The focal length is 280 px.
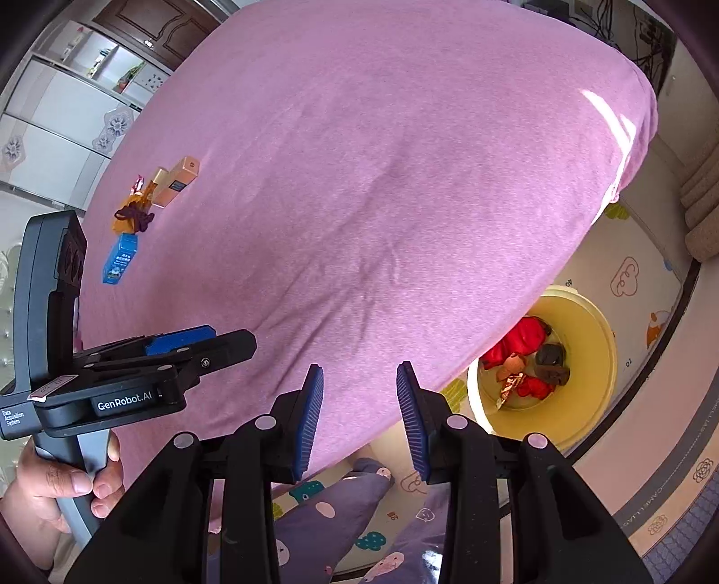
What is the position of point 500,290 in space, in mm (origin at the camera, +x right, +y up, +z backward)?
(116, 9, -205)

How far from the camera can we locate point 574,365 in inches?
18.80

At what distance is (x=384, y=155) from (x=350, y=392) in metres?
0.224

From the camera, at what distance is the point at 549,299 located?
41.0 centimetres

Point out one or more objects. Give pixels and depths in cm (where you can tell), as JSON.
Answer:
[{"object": "play mat", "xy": [629, 279]}, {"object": "crumpled orange wrapper", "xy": [135, 202], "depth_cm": 44.0}, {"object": "small blue box", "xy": [120, 259]}, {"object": "yellow bin", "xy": [589, 360], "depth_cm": 39.7}, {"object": "peach-coloured box", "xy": [176, 182], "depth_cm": 38.5}, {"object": "pink cloth", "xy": [382, 180], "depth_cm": 24.0}]

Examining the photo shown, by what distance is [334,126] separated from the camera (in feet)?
0.910

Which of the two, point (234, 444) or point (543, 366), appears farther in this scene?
point (543, 366)

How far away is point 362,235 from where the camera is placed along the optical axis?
238 millimetres

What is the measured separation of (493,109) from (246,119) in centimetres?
37.7

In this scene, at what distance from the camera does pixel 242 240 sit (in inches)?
12.18

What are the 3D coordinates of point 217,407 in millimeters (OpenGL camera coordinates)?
(-174, -130, -292)

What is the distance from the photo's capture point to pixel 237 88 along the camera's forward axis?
0.409 m

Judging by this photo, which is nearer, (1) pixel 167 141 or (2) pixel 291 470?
(2) pixel 291 470

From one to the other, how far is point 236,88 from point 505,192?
1.859 ft

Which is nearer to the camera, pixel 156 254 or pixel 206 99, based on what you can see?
pixel 156 254

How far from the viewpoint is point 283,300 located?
0.877 ft

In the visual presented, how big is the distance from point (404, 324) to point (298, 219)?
0.155m

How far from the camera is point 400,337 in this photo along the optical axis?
217 millimetres
